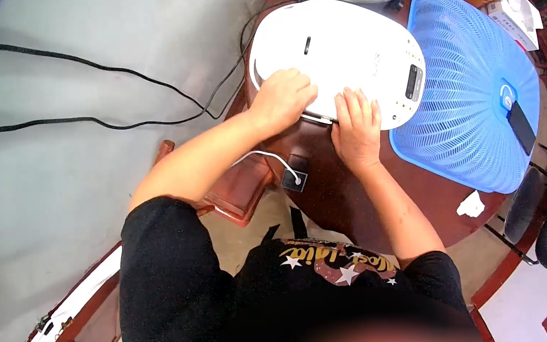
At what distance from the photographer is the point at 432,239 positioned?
287 mm

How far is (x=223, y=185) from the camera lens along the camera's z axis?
0.960m

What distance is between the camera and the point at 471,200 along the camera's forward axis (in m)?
0.531

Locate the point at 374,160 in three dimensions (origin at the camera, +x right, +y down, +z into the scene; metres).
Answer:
(0.184, -0.021, 0.377)

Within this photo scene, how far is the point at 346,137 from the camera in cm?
36.7

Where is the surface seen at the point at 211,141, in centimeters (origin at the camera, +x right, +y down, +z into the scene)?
(-8.9, -4.3, 30.9)

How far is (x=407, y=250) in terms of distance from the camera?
30.0 cm

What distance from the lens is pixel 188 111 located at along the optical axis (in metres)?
0.636

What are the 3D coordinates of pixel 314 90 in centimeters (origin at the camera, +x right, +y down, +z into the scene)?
(6.0, -12.2, 31.5)

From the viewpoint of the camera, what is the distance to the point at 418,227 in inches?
12.16

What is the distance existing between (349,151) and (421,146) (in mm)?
237

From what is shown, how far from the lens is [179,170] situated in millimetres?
291

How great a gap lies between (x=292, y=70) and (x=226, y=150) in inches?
6.26

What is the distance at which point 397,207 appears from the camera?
0.338m
